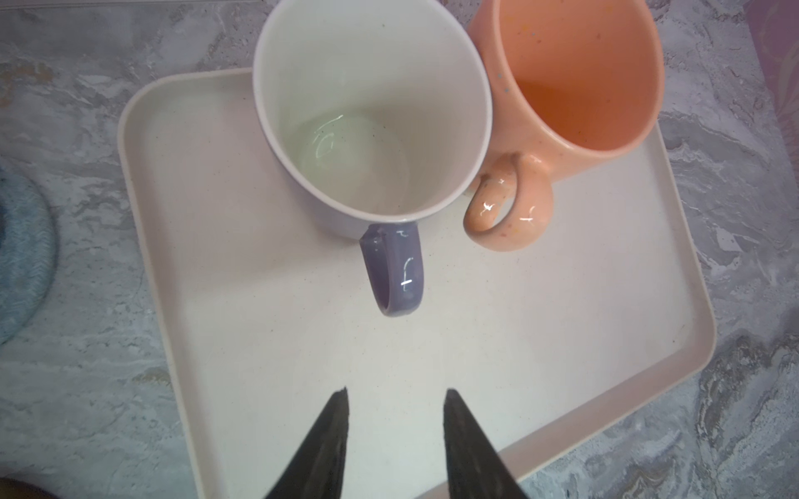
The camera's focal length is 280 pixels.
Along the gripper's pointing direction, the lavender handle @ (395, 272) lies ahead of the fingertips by 3.2 centimeters.
